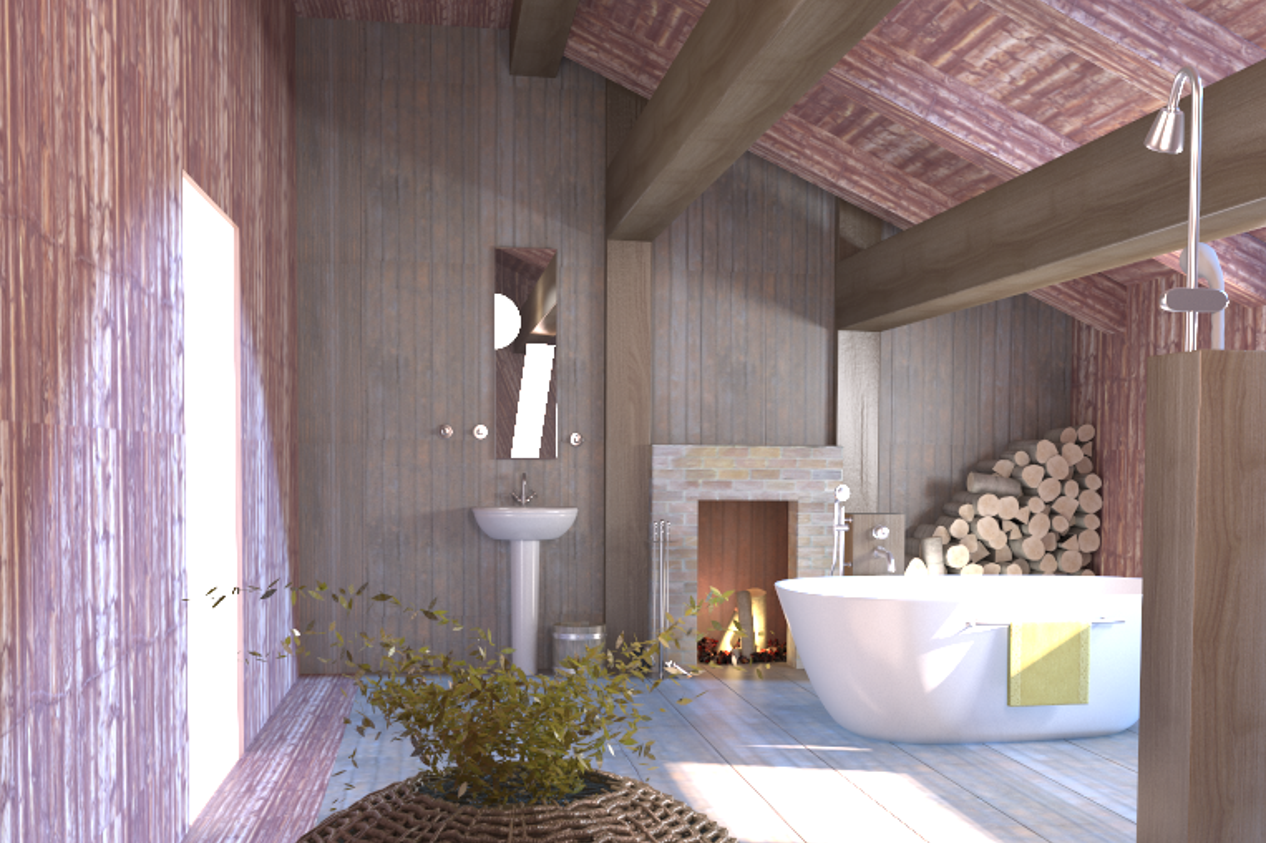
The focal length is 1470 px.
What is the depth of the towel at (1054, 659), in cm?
616.6
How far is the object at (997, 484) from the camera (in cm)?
857.2
